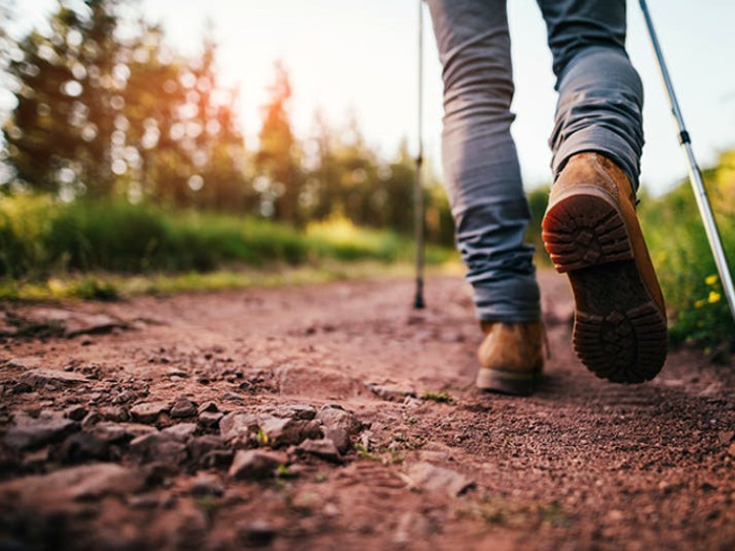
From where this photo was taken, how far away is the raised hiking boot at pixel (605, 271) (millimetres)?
706mm
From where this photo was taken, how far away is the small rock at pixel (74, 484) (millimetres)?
475mm
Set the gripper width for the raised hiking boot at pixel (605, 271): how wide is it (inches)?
4.0in
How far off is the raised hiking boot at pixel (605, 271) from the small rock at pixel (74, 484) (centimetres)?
59.2cm
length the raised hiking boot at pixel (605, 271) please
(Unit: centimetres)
28.5cm
